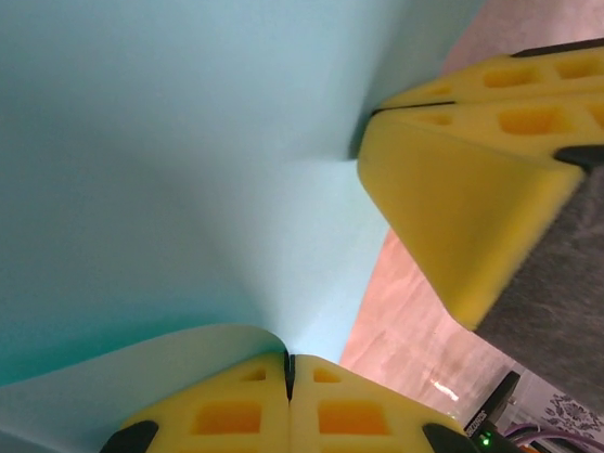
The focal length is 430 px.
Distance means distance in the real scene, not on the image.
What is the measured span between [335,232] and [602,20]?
16.4 centimetres

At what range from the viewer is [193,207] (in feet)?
0.220

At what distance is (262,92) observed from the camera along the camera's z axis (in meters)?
0.067

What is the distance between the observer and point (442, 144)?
6.9 centimetres

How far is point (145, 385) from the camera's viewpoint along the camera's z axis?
0.231 ft

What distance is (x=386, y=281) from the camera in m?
0.133

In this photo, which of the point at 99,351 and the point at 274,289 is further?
the point at 274,289

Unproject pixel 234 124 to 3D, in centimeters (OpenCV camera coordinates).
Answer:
(-1.1, -1.6, 6.6)

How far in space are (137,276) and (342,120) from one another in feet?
0.157

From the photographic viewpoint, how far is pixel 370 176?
0.087m

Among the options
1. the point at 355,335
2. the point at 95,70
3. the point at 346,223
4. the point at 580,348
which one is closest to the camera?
the point at 95,70

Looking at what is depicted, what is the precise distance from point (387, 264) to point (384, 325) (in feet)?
0.098

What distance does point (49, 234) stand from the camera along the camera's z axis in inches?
2.09

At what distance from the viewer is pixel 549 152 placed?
0.060 metres

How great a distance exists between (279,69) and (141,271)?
0.126 ft

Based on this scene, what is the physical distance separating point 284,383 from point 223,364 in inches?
0.50

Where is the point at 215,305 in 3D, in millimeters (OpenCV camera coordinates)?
(-16, 15, 79)

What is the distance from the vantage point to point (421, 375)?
0.209 meters

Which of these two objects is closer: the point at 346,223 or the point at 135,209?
the point at 135,209

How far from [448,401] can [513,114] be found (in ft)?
0.851

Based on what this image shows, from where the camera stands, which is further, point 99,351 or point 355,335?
point 355,335

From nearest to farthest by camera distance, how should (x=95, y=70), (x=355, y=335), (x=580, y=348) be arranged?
(x=95, y=70) < (x=580, y=348) < (x=355, y=335)

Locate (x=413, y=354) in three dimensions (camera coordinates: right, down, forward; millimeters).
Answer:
(48, 55, 185)
